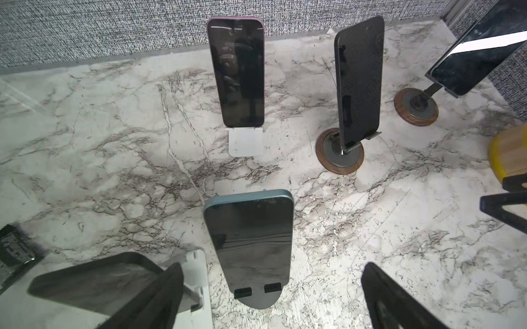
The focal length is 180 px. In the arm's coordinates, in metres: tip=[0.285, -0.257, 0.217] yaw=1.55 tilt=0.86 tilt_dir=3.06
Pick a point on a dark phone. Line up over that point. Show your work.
Dark phone: pixel (94, 279)
Going straight down, the gripper lands at: (263, 262)
Offset right in the picture ≈ -0.121 m
Offset up in the picture ≈ -0.006 m
Picture right, in the arm's axes = (cos(yaw), sin(yaw)) = (cos(1.55), sin(1.55)) = (0.021, 1.000)
Picture up, in the arm's axes = (-sin(yaw), cos(yaw)) = (-1.000, 0.021)
Move = offset right × picture right + offset up × picture up = -0.121 × (0.021, 1.000) + (-0.006) × (-1.000, 0.021) = (0.003, -0.121) m
Target = tip + move = (0.285, -0.257) + (0.003, -0.121) = (0.288, -0.378) m
Length of the move = √(0.003² + (-0.121)²) = 0.121 m
Lined up already (within 0.02 m)? 0.121 ≥ 0.02, so no
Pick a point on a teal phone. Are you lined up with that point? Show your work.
Teal phone: pixel (250, 239)
Going straight down, the gripper lands at: (263, 262)
Offset right in the picture ≈ -0.012 m
Offset up in the picture ≈ 0.019 m
Picture right, in the arm's axes = (cos(yaw), sin(yaw)) = (cos(1.55), sin(1.55)) = (0.021, 1.000)
Picture up, in the arm's axes = (-sin(yaw), cos(yaw)) = (-1.000, 0.021)
Move = offset right × picture right + offset up × picture up = -0.012 × (0.021, 1.000) + 0.019 × (-1.000, 0.021) = (-0.019, -0.012) m
Target = tip + move = (0.285, -0.257) + (-0.019, -0.012) = (0.266, -0.269) m
Length of the move = √((-0.019)² + (-0.012)²) = 0.022 m
Lined up (within 0.02 m)? 0.022 ≥ 0.02, so no
